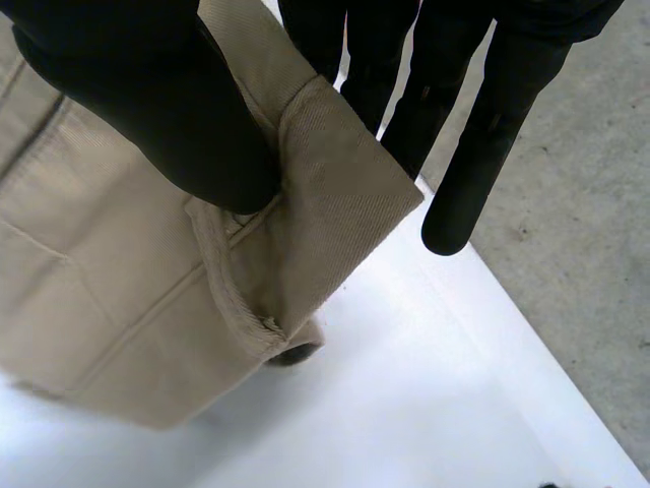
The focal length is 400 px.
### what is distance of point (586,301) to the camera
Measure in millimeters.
548 millimeters

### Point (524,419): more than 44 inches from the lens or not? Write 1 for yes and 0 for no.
0

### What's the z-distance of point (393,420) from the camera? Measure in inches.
14.2 inches

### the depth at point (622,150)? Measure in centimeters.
49.8 centimeters

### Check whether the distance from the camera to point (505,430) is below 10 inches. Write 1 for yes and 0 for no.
0

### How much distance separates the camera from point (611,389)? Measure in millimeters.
542 millimeters

